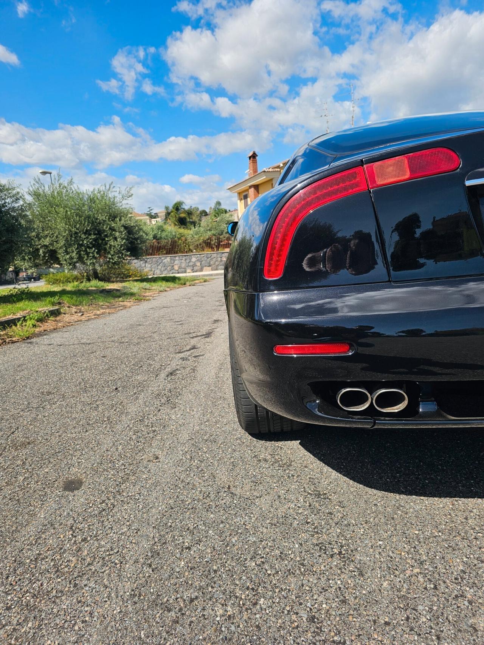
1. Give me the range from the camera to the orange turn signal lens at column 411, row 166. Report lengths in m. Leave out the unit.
1.42
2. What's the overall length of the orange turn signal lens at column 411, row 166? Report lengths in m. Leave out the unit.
0.29
